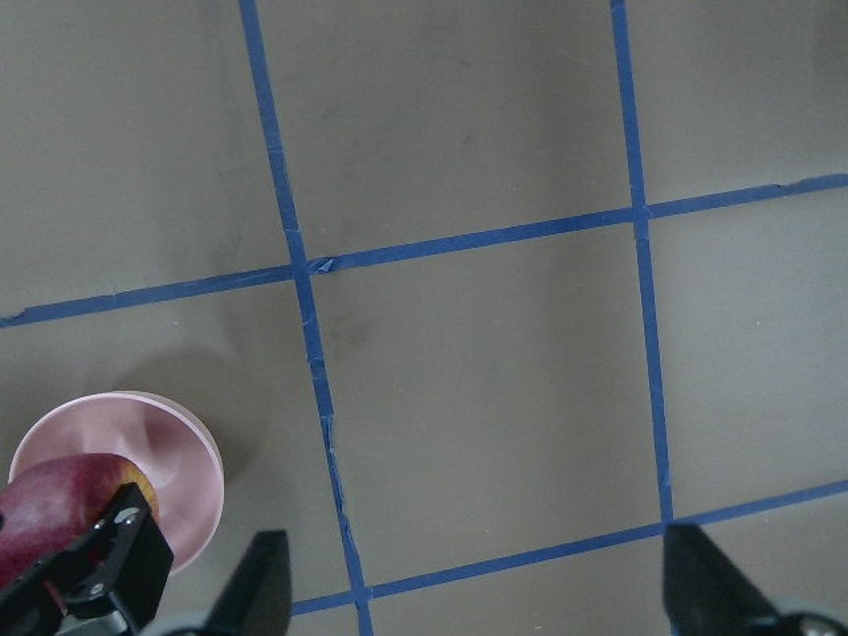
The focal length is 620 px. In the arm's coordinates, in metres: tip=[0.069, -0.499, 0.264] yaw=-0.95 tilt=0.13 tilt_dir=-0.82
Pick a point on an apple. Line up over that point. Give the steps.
Apple: at (51, 504)
Spot straight below the gripper: (398, 372)
Offset right in the picture ~ -0.170 m
Offset up in the picture ~ -0.033 m
Picture right, in the arm's axes = (cos(yaw), sin(yaw)) = (cos(-0.95), sin(-0.95)) = (0.582, -0.813)
Picture up, in the arm's axes = (-sin(yaw), cos(yaw)) = (0.813, 0.582)
Move = offset right * picture right + offset up * picture up = -0.170 * (0.582, -0.813) + (-0.033) * (0.813, 0.582) = (-0.126, 0.119) m
New position = tip + move = (0.069, -0.499) + (-0.126, 0.119) = (-0.057, -0.380) m
Length of the move = sqrt((-0.126)**2 + 0.119**2) = 0.173 m
Already lined up (within 0.02 m)? 0.173 >= 0.02, so no
